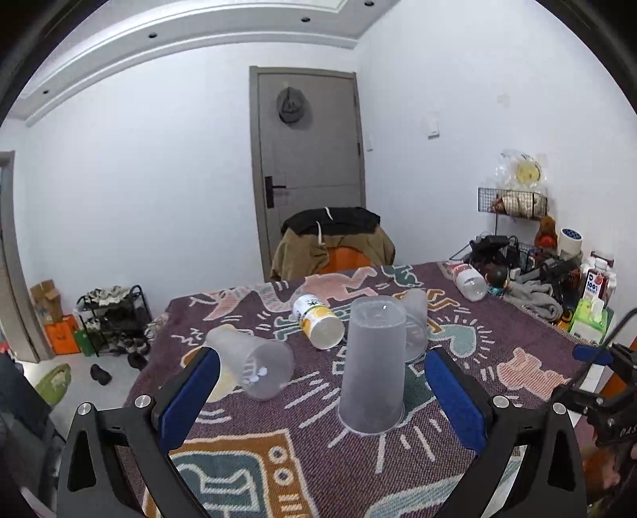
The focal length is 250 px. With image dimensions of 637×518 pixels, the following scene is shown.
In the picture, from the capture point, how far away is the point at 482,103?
2.274 ft

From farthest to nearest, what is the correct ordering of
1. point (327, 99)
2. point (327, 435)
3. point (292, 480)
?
point (327, 99)
point (327, 435)
point (292, 480)

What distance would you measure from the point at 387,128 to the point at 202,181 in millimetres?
1348

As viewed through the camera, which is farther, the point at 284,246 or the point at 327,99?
the point at 327,99

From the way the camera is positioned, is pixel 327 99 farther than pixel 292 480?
Yes

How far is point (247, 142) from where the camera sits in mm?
1532

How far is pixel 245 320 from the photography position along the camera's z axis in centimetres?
52.0

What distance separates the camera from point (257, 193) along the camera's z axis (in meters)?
1.67

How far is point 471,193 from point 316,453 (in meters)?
1.16

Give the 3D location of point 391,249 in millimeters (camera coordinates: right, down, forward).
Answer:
(362, -139, 1215)

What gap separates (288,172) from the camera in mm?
1696

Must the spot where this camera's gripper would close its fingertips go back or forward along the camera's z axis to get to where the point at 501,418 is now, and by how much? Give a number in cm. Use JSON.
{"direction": "back", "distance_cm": 7.8}

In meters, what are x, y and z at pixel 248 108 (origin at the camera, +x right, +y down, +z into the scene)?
(-0.534, -1.243, 1.439)

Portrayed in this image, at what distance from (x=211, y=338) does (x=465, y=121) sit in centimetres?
127.8

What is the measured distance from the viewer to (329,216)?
124.1 centimetres

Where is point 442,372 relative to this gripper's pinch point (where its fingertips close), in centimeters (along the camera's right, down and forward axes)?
(5.2, 0.6, -4.1)

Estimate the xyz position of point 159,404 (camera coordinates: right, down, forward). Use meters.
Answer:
(-0.055, 0.043, 0.062)

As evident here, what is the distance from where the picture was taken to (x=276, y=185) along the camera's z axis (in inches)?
66.85

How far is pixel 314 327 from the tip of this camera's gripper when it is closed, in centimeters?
26.3

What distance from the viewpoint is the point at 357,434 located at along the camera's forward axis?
24.2 cm

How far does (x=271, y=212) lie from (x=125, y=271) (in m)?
1.29

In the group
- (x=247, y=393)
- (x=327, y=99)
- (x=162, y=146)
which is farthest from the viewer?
(x=327, y=99)

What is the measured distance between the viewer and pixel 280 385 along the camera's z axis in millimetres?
322

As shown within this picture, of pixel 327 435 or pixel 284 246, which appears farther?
pixel 284 246

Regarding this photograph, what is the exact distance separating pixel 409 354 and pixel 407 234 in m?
1.30

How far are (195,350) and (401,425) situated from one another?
0.38 meters

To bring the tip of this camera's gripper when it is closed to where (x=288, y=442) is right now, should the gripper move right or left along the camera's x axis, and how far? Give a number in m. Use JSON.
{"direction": "left", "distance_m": 0.037}
